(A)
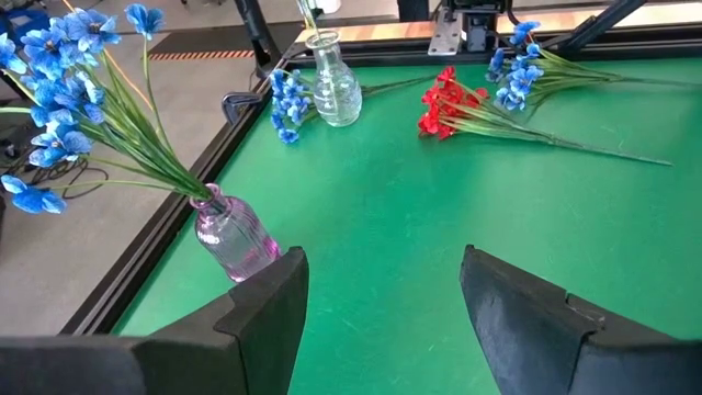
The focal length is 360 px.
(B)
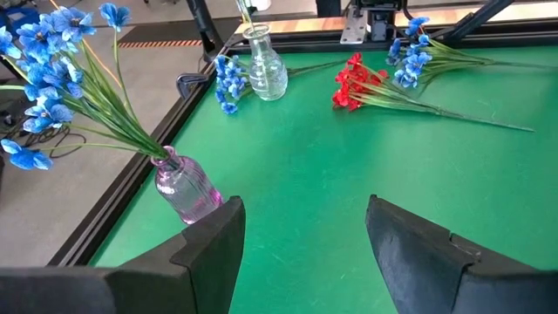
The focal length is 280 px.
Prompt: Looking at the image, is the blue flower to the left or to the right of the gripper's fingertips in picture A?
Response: left

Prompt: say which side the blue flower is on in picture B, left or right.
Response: left

